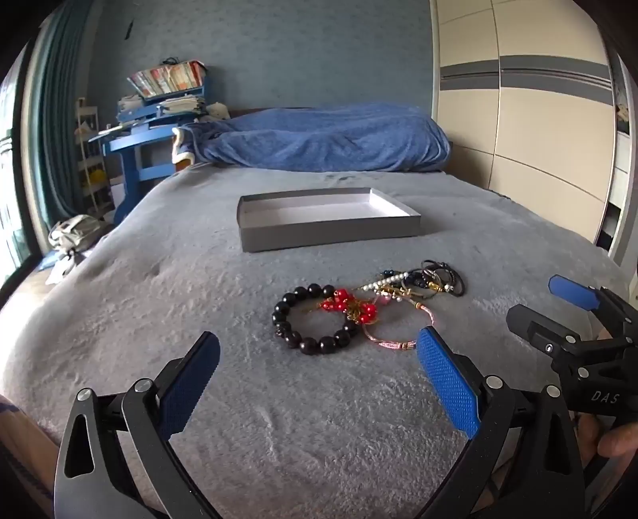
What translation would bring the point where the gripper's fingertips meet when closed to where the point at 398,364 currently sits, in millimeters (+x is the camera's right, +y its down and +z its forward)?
(62, 42, 41)

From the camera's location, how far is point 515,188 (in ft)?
3.673

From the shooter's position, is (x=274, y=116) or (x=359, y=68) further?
(x=359, y=68)

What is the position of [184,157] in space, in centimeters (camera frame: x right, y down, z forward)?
(-61.4, -48.4, 92.1)

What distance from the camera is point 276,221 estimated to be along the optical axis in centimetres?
43.7

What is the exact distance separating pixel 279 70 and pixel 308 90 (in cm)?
28.5

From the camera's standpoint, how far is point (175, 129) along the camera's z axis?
0.880 meters

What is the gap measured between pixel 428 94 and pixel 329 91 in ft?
3.057

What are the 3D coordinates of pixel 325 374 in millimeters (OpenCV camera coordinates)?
(5, 81, 167)

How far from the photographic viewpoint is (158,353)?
0.550ft

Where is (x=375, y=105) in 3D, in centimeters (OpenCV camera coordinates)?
(33.9, -96.0, 123.7)

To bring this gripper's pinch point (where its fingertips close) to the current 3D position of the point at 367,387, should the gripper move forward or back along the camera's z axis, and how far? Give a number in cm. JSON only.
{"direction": "forward", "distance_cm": 2.4}

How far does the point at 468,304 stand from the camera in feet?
0.774

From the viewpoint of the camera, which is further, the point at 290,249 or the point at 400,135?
the point at 400,135

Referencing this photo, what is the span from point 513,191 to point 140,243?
1.784 m

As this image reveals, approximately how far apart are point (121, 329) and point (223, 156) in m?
1.014

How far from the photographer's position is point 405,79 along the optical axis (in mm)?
1599

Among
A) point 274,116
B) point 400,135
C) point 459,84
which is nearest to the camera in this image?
point 400,135

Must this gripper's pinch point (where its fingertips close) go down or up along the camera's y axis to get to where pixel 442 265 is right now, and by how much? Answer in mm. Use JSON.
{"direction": "up", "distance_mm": 33}

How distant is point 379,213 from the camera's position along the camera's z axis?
483 mm

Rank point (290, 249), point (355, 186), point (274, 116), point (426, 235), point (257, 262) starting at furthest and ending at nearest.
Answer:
point (274, 116)
point (355, 186)
point (426, 235)
point (290, 249)
point (257, 262)

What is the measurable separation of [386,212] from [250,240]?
29.4 cm

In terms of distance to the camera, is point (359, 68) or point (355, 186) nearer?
point (355, 186)

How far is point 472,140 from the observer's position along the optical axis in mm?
1411

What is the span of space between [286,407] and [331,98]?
6.707ft

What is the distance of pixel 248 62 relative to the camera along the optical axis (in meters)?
1.354

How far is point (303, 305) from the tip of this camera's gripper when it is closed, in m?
0.112
